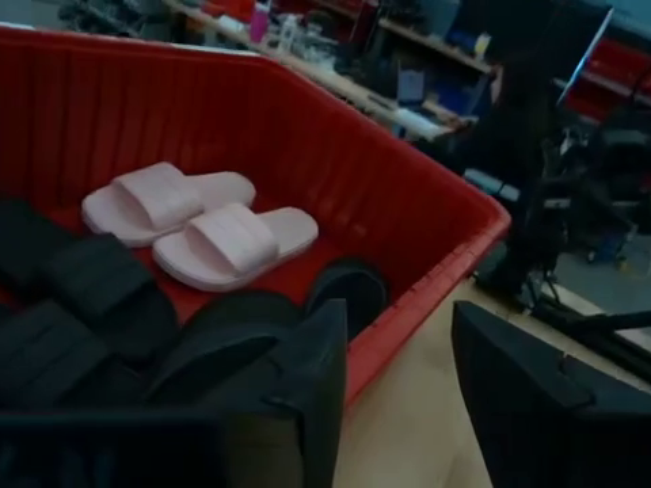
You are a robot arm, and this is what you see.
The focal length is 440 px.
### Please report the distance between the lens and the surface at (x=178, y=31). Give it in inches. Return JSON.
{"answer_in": 114.3}

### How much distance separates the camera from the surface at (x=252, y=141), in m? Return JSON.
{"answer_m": 0.715}

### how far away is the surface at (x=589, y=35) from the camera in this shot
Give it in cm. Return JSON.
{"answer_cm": 397.5}

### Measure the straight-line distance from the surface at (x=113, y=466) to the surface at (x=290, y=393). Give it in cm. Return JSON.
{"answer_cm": 2.8}

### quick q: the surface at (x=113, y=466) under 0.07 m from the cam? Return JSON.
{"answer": true}

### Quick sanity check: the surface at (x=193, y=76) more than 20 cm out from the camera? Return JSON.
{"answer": true}

